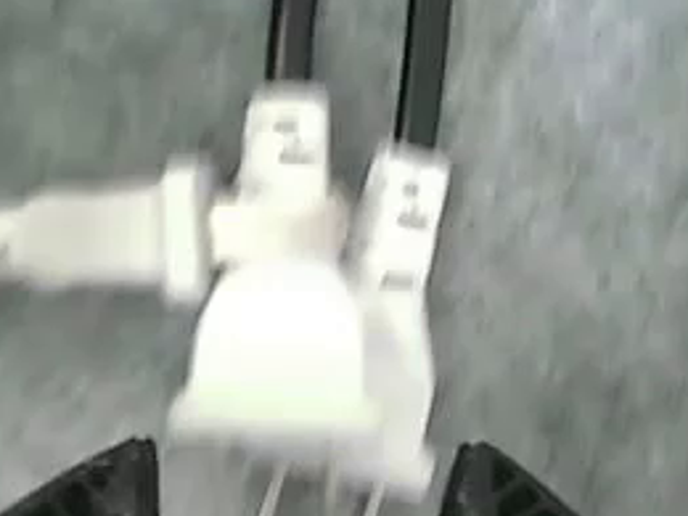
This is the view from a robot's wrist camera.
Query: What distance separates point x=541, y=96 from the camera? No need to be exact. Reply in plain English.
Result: Roughly 15 cm.
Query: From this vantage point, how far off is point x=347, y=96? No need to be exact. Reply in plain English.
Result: Close to 15 cm.
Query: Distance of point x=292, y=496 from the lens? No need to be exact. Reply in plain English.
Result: I'd estimate 16 cm.
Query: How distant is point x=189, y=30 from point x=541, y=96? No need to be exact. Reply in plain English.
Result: Somewhere around 5 cm.
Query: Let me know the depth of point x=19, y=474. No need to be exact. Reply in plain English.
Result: About 15 cm from the camera.
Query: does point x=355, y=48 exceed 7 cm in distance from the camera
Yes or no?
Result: Yes
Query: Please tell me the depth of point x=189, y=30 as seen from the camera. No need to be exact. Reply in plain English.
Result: It's roughly 14 cm from the lens.
